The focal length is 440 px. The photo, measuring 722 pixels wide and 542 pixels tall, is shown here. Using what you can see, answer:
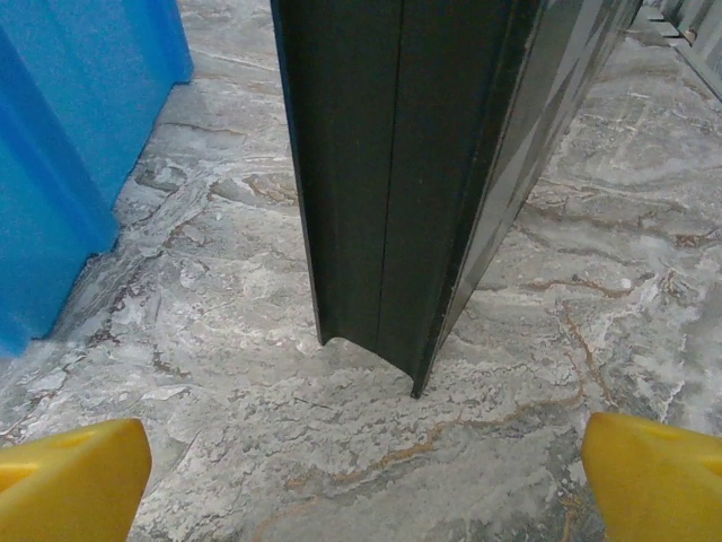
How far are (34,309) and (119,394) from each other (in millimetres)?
44

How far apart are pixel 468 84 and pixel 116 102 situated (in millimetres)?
194

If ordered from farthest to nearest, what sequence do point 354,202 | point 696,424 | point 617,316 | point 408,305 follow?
point 617,316
point 696,424
point 408,305
point 354,202

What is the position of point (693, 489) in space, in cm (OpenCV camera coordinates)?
(4.9, 3.2, 6.5)

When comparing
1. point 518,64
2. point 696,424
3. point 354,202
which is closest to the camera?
point 518,64

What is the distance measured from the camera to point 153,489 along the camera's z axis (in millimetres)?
137

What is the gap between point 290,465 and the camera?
0.464ft

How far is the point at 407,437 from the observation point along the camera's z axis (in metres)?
0.15

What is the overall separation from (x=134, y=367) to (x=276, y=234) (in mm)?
80

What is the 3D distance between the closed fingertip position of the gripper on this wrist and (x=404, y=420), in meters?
0.06

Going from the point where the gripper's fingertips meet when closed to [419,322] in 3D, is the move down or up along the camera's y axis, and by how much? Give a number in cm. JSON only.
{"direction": "up", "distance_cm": 2.0}

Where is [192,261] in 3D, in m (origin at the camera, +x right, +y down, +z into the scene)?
(-0.074, -0.004, 0.191)

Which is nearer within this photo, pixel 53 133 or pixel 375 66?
pixel 375 66

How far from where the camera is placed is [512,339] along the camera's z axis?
0.17 meters

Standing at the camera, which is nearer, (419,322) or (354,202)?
(354,202)

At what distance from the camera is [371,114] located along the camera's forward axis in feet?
0.28

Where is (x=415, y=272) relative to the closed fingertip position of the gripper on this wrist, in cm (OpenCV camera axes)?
(1.3, -3.5, 2.0)

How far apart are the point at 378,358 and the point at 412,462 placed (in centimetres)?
3.8

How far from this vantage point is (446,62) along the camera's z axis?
2.74 inches

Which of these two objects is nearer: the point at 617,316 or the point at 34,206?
the point at 34,206

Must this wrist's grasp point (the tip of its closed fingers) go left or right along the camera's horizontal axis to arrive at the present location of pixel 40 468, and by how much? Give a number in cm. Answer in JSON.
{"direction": "left", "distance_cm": 5.3}

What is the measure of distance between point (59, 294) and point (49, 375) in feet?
0.10

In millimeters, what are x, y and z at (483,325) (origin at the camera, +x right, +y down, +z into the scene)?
(48, 21, 173)

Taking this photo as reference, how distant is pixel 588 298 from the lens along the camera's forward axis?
0.597ft

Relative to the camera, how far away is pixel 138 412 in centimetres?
15.1

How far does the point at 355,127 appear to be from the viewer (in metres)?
0.09

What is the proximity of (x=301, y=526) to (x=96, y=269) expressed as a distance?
0.14m
